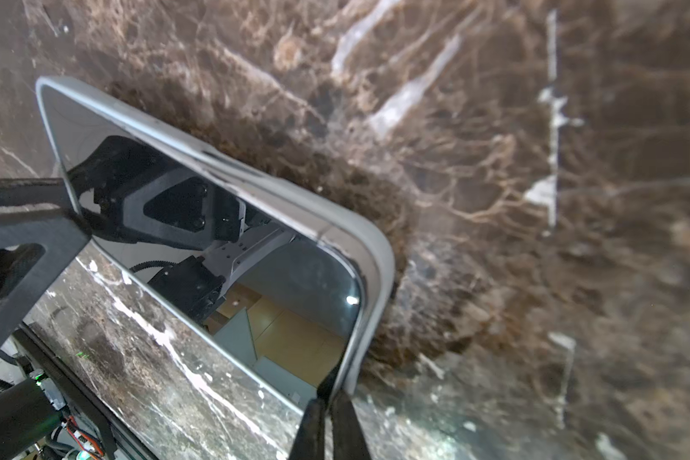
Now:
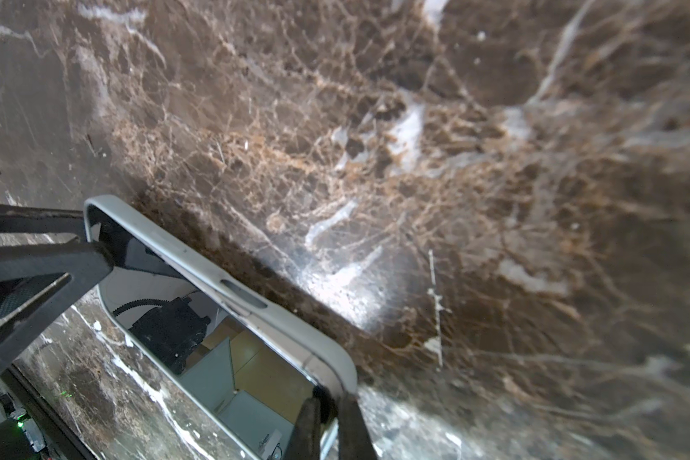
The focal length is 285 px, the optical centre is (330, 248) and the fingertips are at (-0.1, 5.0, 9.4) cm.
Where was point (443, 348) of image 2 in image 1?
[560, 194]
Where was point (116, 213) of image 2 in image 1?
[73, 89]
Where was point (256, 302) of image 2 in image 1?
[254, 173]
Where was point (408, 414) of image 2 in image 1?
[488, 312]
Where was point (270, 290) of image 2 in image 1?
[284, 166]
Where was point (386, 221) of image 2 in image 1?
out of view
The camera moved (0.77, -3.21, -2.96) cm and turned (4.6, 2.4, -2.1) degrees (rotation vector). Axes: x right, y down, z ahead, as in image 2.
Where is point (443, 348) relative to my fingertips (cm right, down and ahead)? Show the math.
Same point in image 1: (560, 194)
Lens distortion: small
Without the rotation = (560, 194) rotated by (-4.6, -2.4, 2.1) degrees = (540, 227)
Disparity in y = 227 − 348 = -121 px
Pixels from centre = 227 − 248 = -21 px
Depth = (focal length × move down − pixels from centre × move ahead) ÷ disparity = (285 × (-3.21) − (-21) × (-2.96)) ÷ (-121) = (-914.85 − 62.16) ÷ (-121) = -977.01 ÷ (-121) = 8.1 cm
Right of the camera ≈ 3.2 cm
Down from the camera ≈ 2.6 cm
Offset = (right, down, depth) − fingertips = (3.2, 2.6, 8.1) − (-0.1, 5.0, 9.4) = (3.3, -2.4, -1.3) cm
Between the fingers? no
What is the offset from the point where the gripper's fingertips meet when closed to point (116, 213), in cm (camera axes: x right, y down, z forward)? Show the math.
Same point in image 1: (73, 89)
Lens distortion: small
Without the rotation = (73, 89) rotated by (-4.6, -2.4, 2.1) degrees = (68, 103)
Disparity in y = 103 − 213 = -110 px
Pixels from centre = 103 − 248 = -145 px
Depth = (focal length × move down − pixels from centre × move ahead) ÷ disparity = (285 × (-3.21) − (-145) × (-2.96)) ÷ (-110) = (-914.85 − 429.2) ÷ (-110) = -1344.05 ÷ (-110) = 12.2 cm
Right of the camera = (x − centre x) × depth ÷ focal length = (116 − 330) × 12.2 ÷ 285 = -9.2 cm
Down from the camera = (y − centre y) × depth ÷ focal length = (213 − 248) × 12.2 ÷ 285 = -1.5 cm
Offset = (right, down, depth) − fingertips = (-9.2, -1.5, 12.2) − (-0.1, 5.0, 9.4) = (-9.1, -6.5, 2.8) cm
Between the fingers? no
